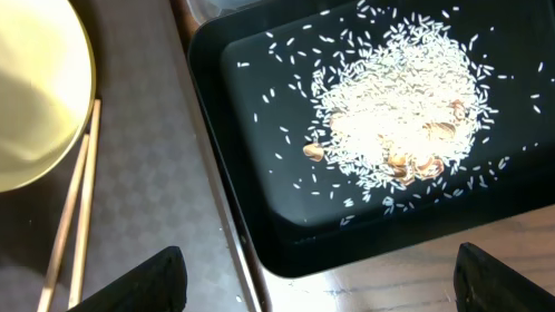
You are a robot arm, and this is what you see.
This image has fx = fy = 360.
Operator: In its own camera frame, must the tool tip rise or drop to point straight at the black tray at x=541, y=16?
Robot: Up.
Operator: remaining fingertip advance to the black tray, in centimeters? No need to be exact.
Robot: 21cm.
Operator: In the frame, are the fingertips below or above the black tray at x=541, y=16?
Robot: Below.
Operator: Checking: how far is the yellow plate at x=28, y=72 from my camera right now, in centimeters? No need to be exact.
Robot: 28cm.
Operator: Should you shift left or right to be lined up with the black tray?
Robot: Right.
